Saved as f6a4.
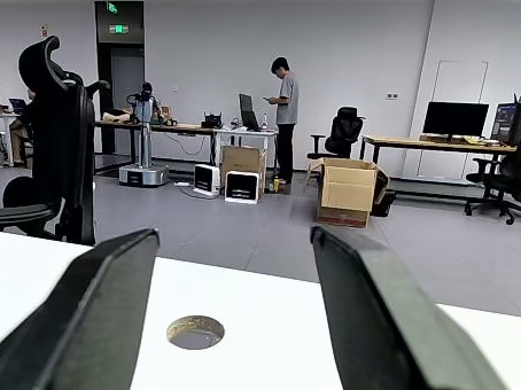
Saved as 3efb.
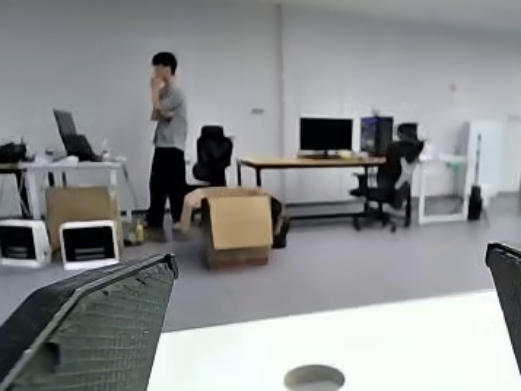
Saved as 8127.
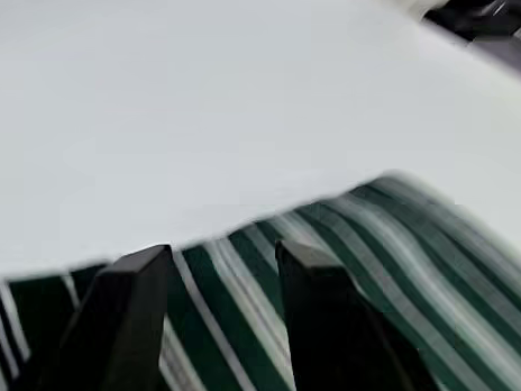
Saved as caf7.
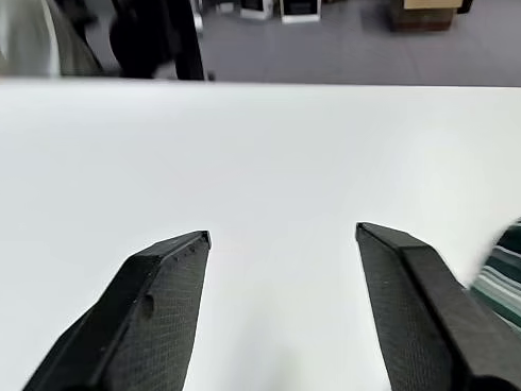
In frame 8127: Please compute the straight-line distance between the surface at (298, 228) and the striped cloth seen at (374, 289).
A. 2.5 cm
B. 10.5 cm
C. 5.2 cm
C. 5.2 cm
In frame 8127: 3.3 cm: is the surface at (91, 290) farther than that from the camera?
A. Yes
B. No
A. Yes
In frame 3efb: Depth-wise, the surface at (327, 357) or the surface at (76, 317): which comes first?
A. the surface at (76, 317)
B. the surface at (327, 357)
A. the surface at (76, 317)
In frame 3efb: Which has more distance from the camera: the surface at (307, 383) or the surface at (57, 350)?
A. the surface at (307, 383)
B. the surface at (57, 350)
A. the surface at (307, 383)
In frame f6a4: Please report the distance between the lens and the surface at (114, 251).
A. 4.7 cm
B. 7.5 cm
B. 7.5 cm
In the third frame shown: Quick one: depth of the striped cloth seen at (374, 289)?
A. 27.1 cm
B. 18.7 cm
B. 18.7 cm
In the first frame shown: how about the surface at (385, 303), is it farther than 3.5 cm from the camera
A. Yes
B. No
A. Yes
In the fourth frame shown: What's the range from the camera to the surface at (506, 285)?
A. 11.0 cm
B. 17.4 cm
B. 17.4 cm
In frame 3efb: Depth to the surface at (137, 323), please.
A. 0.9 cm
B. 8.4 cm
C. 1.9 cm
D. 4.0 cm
B. 8.4 cm
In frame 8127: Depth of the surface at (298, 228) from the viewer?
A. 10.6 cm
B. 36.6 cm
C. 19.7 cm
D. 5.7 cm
C. 19.7 cm
